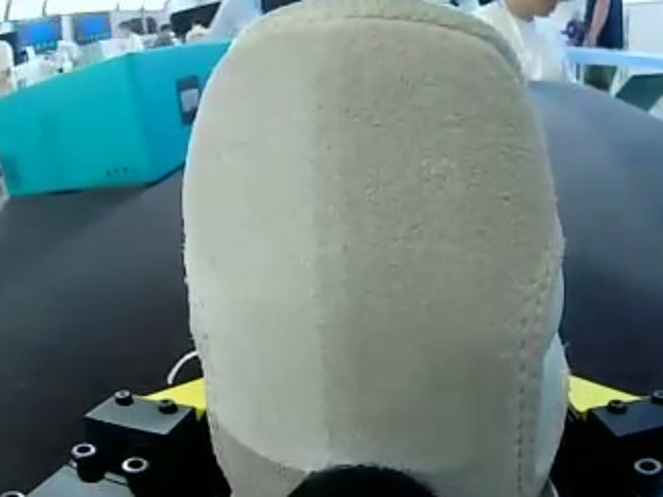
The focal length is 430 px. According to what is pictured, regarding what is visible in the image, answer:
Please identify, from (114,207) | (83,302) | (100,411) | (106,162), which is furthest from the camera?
(106,162)

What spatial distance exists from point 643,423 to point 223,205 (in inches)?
3.19

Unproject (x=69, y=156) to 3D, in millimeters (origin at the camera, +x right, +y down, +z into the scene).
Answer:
(-315, -99, 432)

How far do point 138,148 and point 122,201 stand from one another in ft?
0.19

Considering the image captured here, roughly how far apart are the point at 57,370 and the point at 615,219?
33.9 centimetres

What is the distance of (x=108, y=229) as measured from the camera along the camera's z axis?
330mm

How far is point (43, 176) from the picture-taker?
45.6 centimetres

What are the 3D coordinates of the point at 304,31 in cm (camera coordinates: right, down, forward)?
(-0.5, -3.0, 5.4)

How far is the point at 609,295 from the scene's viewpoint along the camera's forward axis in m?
0.17

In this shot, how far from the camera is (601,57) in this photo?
1.56 meters

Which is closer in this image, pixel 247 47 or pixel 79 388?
pixel 247 47

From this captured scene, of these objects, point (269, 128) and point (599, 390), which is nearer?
point (269, 128)

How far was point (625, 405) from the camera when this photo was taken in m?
0.07

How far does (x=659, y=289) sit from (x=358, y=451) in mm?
192

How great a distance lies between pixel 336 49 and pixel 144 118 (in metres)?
0.41

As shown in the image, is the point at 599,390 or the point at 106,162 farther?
the point at 106,162

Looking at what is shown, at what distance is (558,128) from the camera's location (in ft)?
1.49

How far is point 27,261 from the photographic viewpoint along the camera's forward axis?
0.29m

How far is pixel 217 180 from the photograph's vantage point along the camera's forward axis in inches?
2.43

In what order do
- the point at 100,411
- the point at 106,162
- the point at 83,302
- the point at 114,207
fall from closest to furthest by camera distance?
1. the point at 100,411
2. the point at 83,302
3. the point at 114,207
4. the point at 106,162

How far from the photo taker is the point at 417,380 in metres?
0.06

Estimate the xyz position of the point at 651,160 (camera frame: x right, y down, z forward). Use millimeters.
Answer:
(308, -81, 323)

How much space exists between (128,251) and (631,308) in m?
0.31
